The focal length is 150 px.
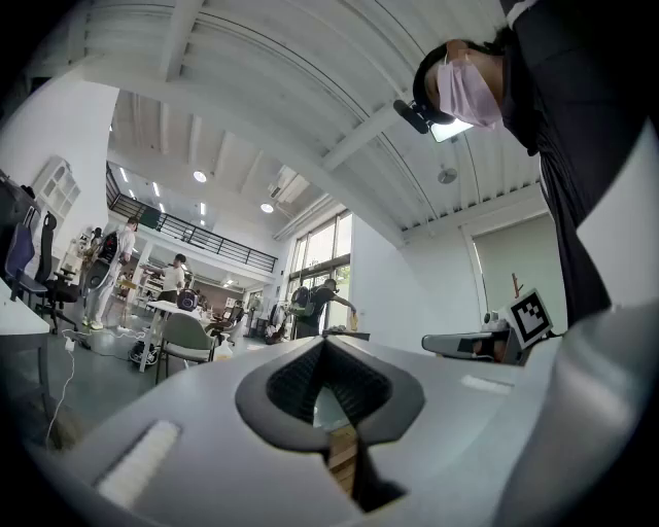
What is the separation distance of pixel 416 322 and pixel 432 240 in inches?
55.81

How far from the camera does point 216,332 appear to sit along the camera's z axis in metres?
1.554

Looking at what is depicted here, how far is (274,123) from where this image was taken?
1174 mm

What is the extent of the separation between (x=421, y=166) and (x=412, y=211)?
0.831 meters

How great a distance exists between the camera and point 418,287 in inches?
92.11

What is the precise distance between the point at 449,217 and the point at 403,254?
1042 millimetres

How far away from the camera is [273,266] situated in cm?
735.6

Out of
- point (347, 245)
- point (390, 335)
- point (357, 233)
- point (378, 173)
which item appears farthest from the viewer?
point (347, 245)

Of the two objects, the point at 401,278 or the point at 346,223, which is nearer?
the point at 401,278

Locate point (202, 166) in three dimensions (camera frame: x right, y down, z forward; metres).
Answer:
(-5.311, -4.059, 4.914)

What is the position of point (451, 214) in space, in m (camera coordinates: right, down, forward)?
(2.058, -0.781, 2.123)

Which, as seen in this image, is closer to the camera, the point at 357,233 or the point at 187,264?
the point at 357,233

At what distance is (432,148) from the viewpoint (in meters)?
1.258

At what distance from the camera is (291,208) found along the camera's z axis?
21.631ft

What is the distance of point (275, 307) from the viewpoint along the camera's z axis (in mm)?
5294

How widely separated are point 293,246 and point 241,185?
369.6cm

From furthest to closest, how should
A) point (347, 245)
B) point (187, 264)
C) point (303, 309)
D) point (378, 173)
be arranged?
1. point (187, 264)
2. point (347, 245)
3. point (303, 309)
4. point (378, 173)

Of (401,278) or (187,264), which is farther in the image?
(187,264)

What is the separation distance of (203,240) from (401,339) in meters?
7.173

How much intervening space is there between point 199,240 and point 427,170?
747.1 centimetres

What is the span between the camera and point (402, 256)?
108.05 inches

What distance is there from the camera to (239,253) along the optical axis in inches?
247.07

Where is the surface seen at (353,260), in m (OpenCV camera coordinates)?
(0.617, -0.014, 3.622)
